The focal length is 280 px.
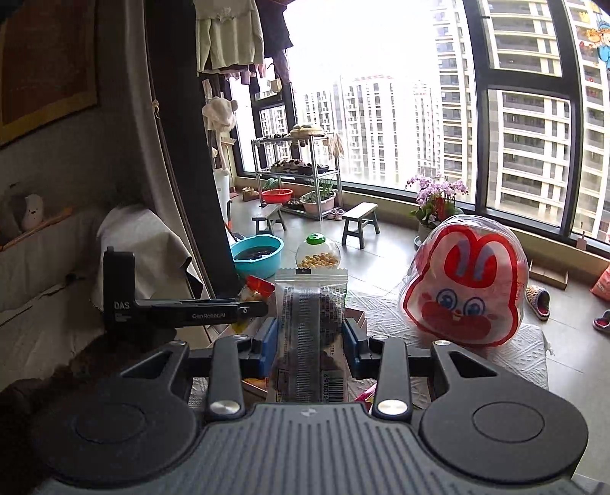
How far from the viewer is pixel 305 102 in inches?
100.35

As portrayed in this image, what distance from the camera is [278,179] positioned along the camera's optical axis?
10.220 ft

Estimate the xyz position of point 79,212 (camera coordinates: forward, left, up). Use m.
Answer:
(0.996, 1.067, 0.210)

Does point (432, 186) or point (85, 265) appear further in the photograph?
point (432, 186)

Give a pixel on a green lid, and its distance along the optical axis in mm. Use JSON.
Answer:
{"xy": [315, 239], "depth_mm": 514}

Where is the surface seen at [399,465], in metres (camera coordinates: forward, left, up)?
(0.039, -0.016, -0.038)

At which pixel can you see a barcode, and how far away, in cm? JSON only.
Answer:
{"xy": [335, 386], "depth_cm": 11.8}

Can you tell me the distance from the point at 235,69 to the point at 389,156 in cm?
139.5

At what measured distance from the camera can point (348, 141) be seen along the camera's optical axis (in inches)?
95.55

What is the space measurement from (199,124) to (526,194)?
6.548ft

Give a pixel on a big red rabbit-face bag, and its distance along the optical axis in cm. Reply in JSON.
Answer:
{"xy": [466, 293], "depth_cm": 37.0}

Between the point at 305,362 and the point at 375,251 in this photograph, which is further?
the point at 375,251

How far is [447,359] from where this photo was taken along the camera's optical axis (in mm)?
75

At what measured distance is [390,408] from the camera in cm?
5.6

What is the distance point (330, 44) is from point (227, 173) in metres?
1.541

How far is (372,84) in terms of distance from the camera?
1.967 metres

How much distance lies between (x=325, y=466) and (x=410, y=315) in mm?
448

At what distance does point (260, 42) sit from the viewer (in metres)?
1.477

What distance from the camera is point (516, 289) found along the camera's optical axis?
33.3 cm

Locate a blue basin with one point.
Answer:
[256, 255]

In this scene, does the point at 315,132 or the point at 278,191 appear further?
the point at 278,191

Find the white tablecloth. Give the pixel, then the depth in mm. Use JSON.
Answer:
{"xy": [515, 354], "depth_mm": 362}
